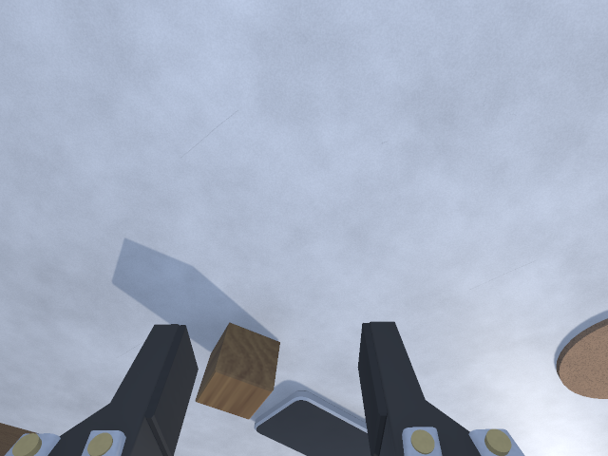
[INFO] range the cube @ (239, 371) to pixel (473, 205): 0.17 metres
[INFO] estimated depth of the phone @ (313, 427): 0.30 metres
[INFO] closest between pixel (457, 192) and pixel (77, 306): pixel (457, 192)
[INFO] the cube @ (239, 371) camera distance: 0.22 metres
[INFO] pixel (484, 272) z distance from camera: 0.21 metres
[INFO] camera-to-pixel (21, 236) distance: 0.22 metres
